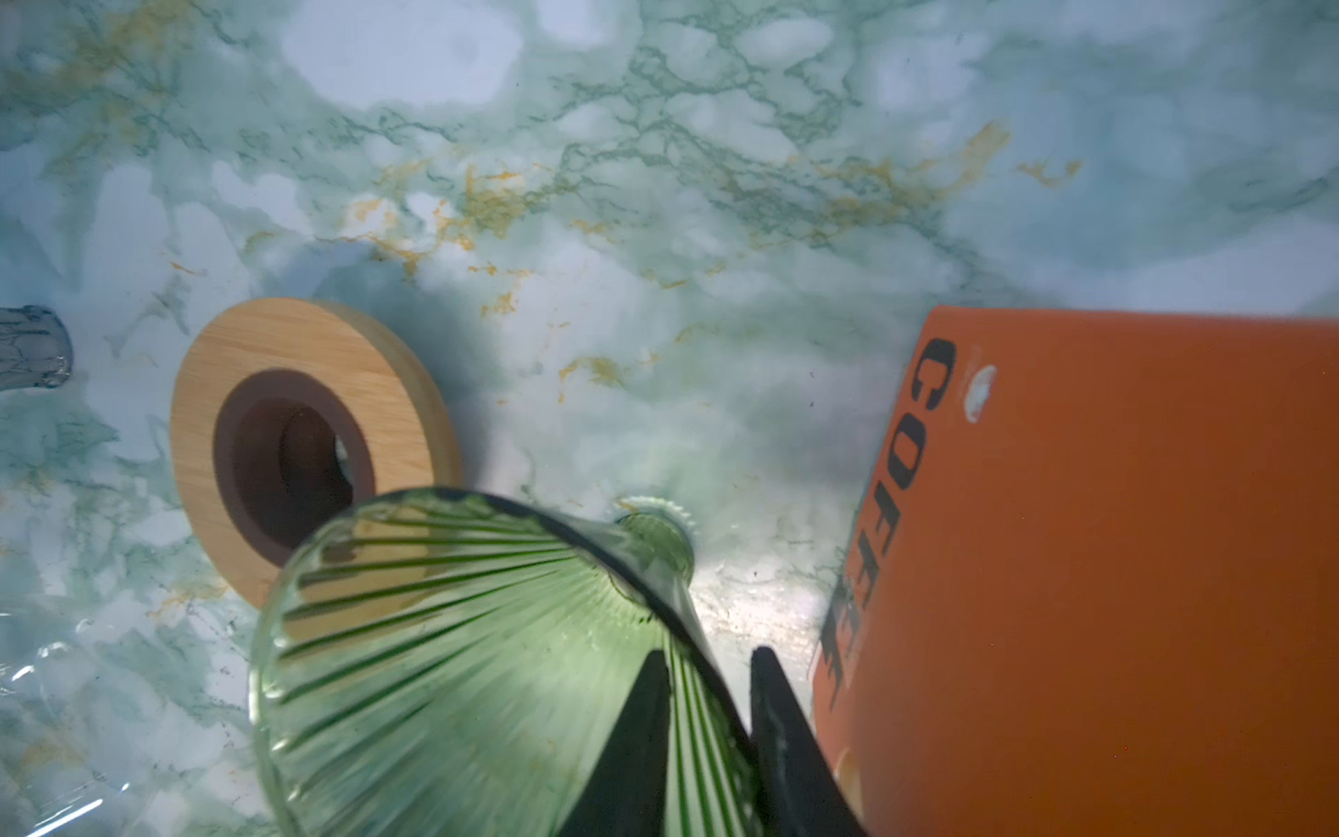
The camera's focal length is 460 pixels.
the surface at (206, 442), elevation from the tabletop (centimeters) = 2.6
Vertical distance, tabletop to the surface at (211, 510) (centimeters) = 2.7
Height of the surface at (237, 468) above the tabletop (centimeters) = 2.5
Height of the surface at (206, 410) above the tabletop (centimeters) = 2.6
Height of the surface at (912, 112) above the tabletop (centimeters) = 0.0
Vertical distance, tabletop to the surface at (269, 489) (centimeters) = 2.0
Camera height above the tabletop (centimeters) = 13.6
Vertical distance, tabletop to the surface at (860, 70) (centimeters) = 0.0
